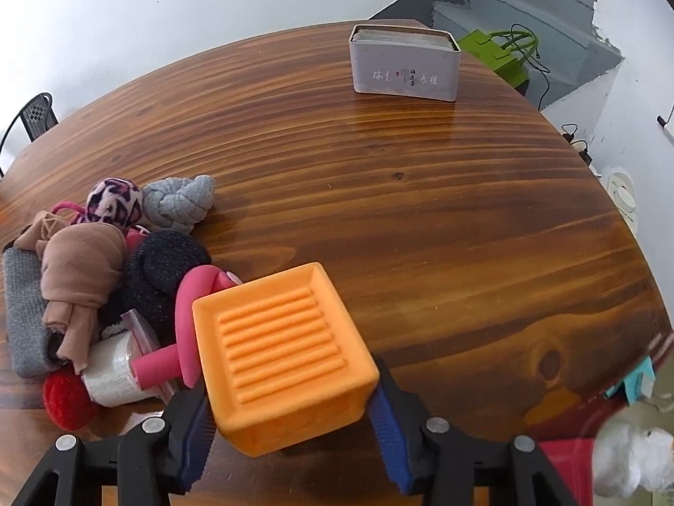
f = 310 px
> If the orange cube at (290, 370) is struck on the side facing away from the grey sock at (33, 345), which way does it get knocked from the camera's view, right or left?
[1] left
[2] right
[1] left
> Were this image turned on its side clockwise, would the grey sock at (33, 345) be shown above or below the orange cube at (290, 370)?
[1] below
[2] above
[2] above
